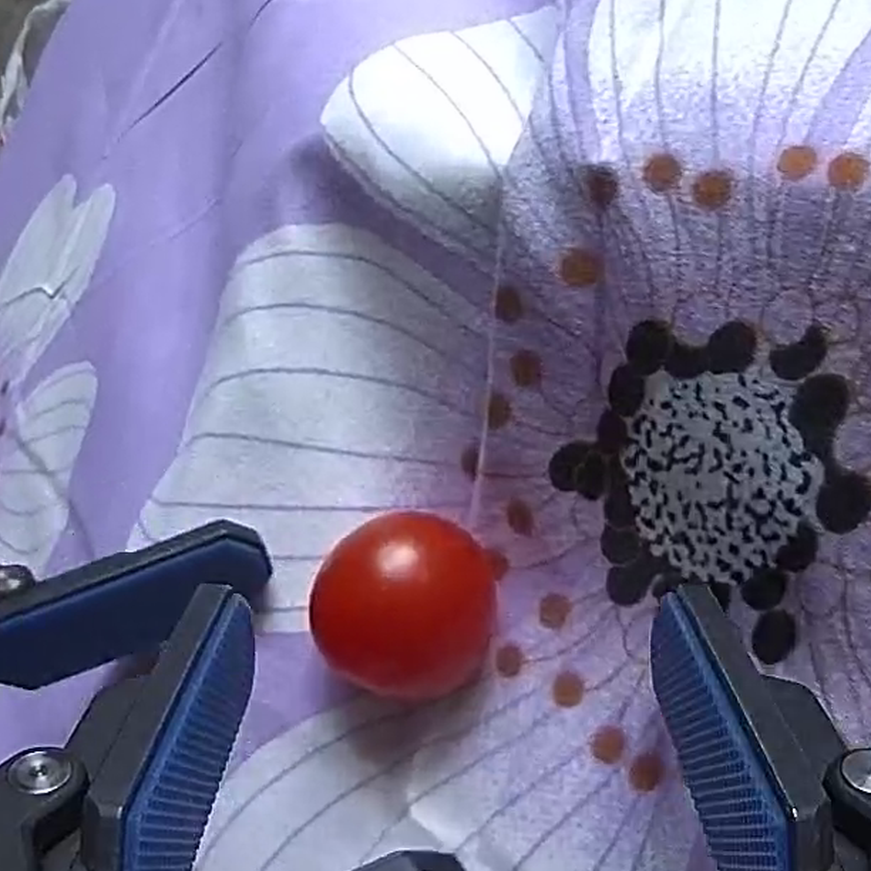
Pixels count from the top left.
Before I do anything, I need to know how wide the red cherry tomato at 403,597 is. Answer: 1.2 in
